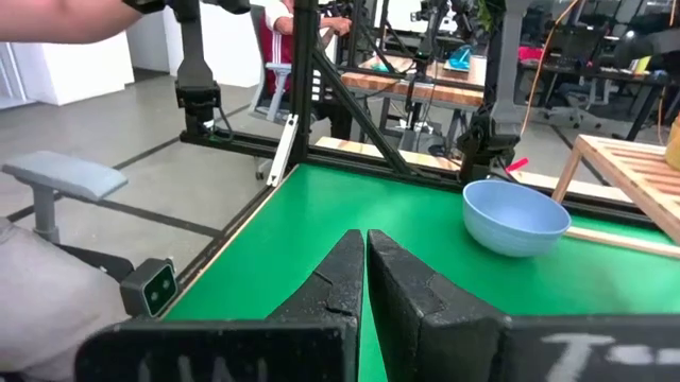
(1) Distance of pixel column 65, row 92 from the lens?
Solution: Roughly 383.7cm.
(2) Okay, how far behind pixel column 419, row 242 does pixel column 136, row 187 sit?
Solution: Roughly 193.0cm.
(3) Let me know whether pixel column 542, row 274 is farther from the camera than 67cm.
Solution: No.
